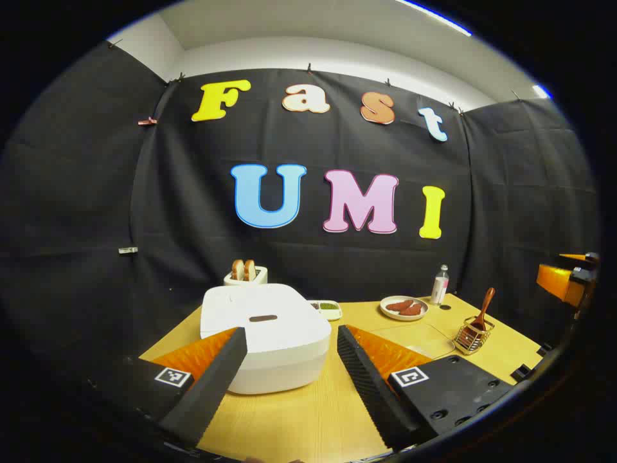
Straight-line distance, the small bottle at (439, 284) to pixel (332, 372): 61.7 centimetres.
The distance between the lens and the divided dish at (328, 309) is 66.9 centimetres.
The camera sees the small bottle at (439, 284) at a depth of 71.1 centimetres.
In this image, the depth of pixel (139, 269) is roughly 68.3 centimetres.
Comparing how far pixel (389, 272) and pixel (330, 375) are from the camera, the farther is pixel (389, 272).
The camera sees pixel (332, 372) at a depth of 35.5 centimetres.
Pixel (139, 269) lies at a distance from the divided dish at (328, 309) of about 84.3 centimetres.
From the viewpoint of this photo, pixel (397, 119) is 87.5 centimetres away.
